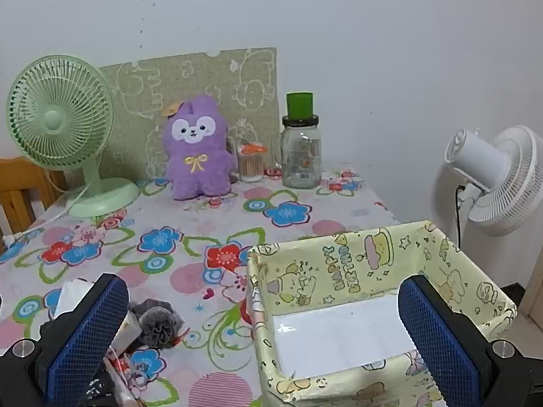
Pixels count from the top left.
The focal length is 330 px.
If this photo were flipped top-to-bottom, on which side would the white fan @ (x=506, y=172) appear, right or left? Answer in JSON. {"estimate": "right"}
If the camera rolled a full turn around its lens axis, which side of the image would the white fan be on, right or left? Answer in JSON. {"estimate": "right"}
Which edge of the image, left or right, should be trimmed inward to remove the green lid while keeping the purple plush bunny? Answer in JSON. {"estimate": "right"}
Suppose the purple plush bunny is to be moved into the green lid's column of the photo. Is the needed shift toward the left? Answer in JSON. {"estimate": "no"}
